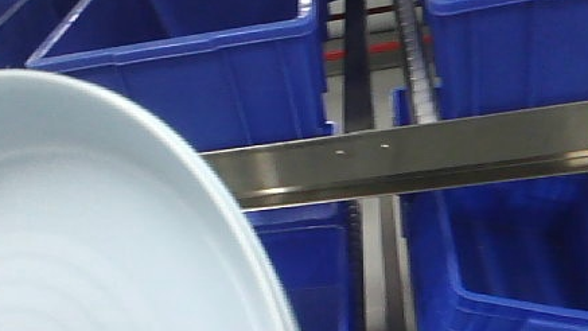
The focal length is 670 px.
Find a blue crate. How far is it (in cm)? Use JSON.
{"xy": [238, 8], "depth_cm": 124.6}
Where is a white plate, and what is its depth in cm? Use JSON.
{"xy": [73, 277], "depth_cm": 16.9}
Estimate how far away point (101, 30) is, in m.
1.084
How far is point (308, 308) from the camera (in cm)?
137.7
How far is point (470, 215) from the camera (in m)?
1.451
